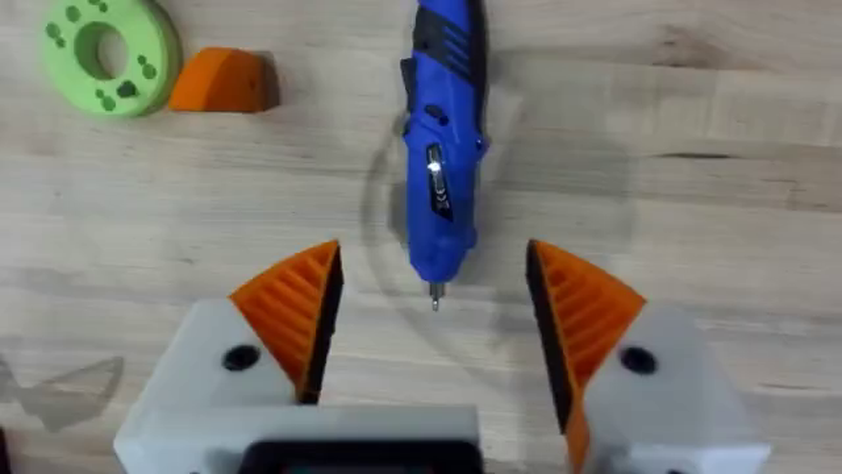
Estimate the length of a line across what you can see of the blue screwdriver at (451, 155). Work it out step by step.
Actual size ≈ 5.1 cm
Opposite edges: (405, 155), (483, 155)
Apparent size = 483 - 405 = 78 px
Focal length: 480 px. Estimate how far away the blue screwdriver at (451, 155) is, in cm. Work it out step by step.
Distance = focal length · actual size / apparent size = 480 · 5.1 / 78 = 31.4 cm
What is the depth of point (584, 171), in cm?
34.5
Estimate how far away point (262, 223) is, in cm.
36.9
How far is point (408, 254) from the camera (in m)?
0.367
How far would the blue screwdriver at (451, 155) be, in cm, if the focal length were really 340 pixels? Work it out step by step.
Distance = focal length · actual size / apparent size = 340 · 5.1 / 78 = 22.2 cm
